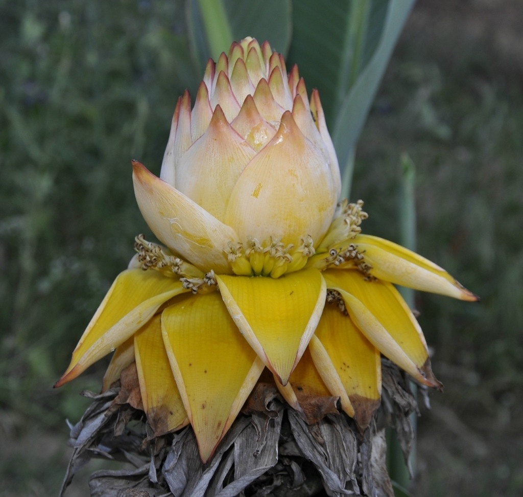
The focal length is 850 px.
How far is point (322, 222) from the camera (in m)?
0.42
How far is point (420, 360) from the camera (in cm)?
41.0
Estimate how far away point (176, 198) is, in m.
0.39
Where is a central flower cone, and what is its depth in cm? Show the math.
Pixel: (256, 264)
Endpoints: (212, 453), (250, 38)
Apparent size = √((250 − 212)² + (453 − 38)²) = 417 px
True size ≈ 20.0 cm
Depth = focal length × true size / apparent size = 850 × 20.0 / 417 = 40.8 cm
